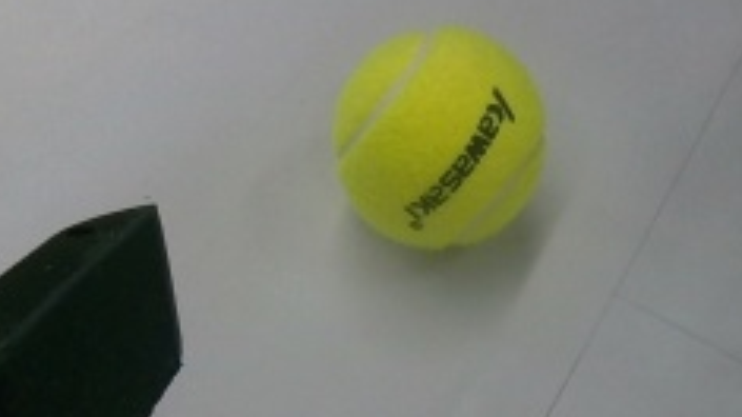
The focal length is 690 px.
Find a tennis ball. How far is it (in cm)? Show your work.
Pixel: (440, 137)
Opposite edges: (424, 33), (459, 245)
Size in the image = sqrt((459 - 424)^2 + (245 - 33)^2) = 215 px
Physical size ≈ 6.1 cm
Depth = focal length * physical size / size in the image = 690 * 6.1 / 215 = 19.6 cm
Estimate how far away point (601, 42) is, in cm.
29.2
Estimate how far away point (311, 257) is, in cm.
23.3
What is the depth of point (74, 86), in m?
0.267
